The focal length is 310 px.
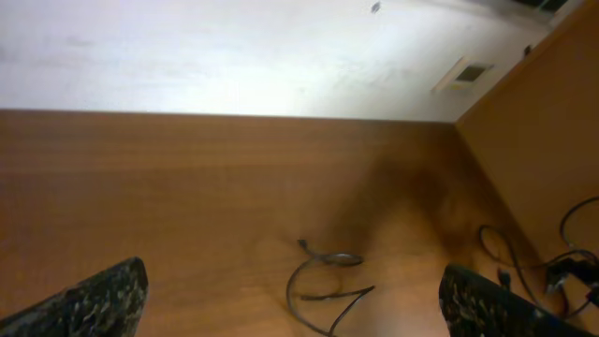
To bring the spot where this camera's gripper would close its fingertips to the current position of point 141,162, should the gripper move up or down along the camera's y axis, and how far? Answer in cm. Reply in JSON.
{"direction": "up", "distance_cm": 4.8}

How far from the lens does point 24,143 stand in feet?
1.85

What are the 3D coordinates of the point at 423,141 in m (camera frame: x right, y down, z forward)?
(0.401, -0.089, 0.985)

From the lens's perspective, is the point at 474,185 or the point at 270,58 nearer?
the point at 270,58

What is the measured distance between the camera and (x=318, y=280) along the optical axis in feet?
2.01

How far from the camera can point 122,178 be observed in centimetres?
59.0

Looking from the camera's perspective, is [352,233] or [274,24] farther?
[352,233]

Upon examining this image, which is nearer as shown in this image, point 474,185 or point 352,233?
point 352,233

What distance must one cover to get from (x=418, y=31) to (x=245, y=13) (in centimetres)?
39.9

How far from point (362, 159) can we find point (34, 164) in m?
0.72

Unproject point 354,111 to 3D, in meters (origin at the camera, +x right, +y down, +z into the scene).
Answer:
(0.160, -0.169, 0.896)

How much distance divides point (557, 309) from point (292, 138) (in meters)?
0.82

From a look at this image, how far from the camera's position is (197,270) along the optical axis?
0.55m

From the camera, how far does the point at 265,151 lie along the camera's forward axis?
0.74 metres

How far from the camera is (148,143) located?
64.9cm

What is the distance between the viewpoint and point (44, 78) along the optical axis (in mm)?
552

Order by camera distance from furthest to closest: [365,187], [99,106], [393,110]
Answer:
[393,110]
[365,187]
[99,106]

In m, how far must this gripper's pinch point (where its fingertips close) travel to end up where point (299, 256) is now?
0.55

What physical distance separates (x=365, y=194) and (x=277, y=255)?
290mm

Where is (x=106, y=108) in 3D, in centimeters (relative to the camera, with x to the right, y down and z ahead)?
(-41.6, -13.1, 64.7)

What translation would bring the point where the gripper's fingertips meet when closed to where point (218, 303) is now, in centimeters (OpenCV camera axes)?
(-14.1, 20.1, 43.2)

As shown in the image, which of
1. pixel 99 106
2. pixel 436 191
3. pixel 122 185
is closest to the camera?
pixel 122 185

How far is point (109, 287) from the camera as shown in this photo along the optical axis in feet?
0.24

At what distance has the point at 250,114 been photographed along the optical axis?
30.95 inches

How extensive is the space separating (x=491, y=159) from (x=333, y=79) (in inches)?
24.80

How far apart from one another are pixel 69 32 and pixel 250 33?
0.30 meters

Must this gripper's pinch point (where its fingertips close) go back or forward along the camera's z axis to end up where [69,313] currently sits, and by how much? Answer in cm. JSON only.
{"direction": "back", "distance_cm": 3.3}
